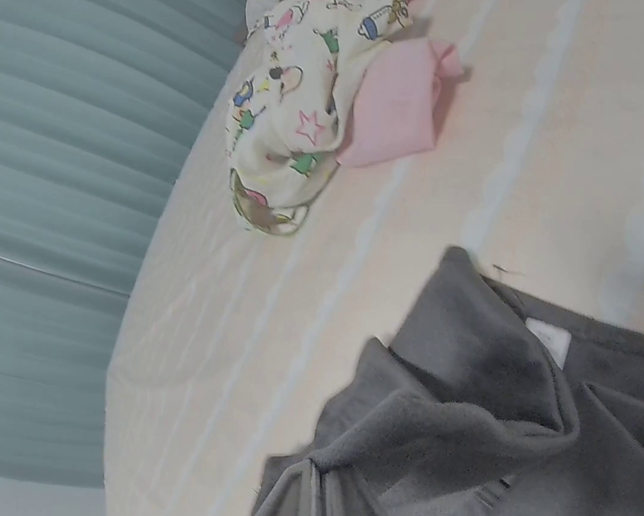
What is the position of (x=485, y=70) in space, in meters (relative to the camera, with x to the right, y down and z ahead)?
(0.114, -0.134, 0.193)

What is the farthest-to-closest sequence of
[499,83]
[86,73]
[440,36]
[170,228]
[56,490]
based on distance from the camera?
[56,490] → [86,73] → [170,228] → [440,36] → [499,83]

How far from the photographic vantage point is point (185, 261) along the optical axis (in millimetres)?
607

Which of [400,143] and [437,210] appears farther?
[400,143]

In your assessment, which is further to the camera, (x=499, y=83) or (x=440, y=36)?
(x=440, y=36)

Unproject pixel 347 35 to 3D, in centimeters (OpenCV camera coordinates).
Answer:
(2.1, -18.0, 23.0)

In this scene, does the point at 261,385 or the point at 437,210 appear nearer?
the point at 437,210

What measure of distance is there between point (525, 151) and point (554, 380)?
0.120m

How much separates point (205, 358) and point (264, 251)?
6.59 inches

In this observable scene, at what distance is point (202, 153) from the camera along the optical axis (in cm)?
89.2

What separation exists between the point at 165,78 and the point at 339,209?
1.459m

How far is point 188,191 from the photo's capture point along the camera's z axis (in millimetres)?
845

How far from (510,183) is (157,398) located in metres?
0.619

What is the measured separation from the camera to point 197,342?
41.8 cm

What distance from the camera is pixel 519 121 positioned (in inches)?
6.38

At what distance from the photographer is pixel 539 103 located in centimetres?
15.5

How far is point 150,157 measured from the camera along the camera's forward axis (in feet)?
4.343

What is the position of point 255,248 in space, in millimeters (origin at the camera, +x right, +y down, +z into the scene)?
(-76, -12, 357)

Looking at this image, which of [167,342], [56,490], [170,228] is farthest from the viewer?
[56,490]

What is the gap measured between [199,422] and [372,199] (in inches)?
12.81

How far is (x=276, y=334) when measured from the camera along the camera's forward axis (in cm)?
26.6

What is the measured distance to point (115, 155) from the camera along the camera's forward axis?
4.070 feet

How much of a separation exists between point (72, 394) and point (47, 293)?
26.40 inches
